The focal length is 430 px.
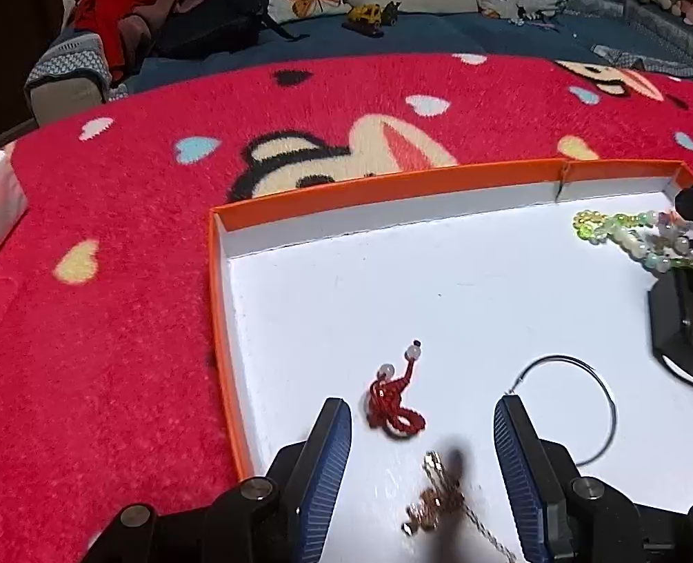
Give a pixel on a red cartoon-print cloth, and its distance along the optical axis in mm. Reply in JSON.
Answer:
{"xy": [98, 245], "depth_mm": 210}

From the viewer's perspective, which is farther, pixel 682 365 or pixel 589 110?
pixel 589 110

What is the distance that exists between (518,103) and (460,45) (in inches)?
41.30

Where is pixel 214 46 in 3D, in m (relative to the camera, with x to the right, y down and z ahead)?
(-0.405, -0.665, 1.047)

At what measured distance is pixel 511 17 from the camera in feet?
4.509

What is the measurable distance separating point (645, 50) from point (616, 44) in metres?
0.171

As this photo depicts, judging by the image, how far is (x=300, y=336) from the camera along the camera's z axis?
0.171 meters

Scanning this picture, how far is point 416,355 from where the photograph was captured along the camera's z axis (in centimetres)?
16.5

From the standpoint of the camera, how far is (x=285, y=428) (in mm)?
149

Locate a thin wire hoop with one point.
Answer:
[587,411]

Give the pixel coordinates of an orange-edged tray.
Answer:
(229, 301)

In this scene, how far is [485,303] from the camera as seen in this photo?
0.181 m

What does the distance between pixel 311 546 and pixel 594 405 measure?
0.137 metres

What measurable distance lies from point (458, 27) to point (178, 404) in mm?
1484

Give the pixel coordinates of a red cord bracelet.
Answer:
(396, 404)

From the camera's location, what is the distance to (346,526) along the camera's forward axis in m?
0.128

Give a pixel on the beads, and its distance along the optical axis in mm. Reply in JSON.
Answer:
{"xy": [636, 232], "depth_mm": 211}

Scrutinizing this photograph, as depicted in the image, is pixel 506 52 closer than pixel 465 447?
No

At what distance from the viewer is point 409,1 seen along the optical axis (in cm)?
130.2

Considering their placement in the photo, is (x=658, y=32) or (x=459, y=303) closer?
(x=459, y=303)

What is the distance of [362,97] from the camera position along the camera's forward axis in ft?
0.953

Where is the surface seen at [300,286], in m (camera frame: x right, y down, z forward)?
(-0.020, 0.002, 0.186)
